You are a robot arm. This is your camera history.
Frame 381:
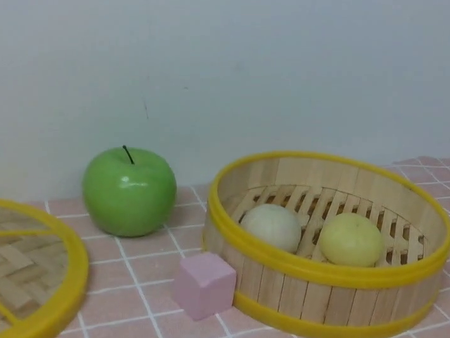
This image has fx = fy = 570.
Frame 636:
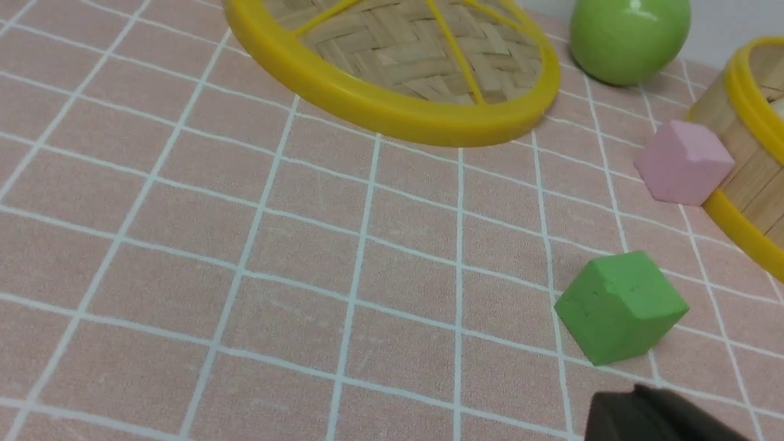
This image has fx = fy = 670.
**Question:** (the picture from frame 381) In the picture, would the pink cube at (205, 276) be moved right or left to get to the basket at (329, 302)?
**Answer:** right

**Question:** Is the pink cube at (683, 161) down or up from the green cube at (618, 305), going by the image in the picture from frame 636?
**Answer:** up

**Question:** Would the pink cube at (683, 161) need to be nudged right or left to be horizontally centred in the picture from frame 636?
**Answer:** left

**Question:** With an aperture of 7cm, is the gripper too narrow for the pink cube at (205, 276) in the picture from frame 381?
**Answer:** nope

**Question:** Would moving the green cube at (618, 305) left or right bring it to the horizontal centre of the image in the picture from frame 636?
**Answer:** left

